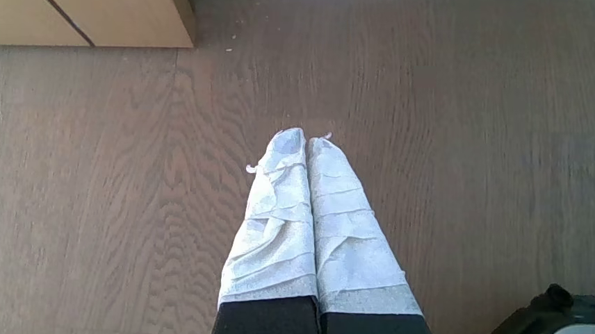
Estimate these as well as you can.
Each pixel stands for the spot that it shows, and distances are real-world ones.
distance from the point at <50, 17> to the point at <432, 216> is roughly 0.590 m
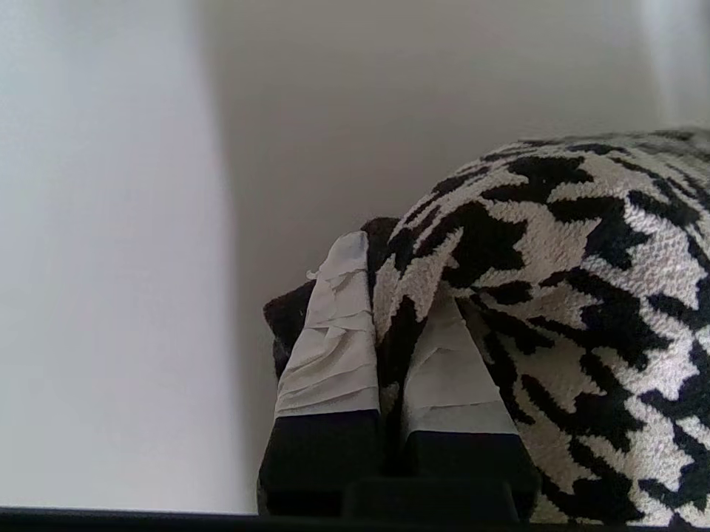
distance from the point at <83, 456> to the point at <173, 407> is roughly 0.039 m
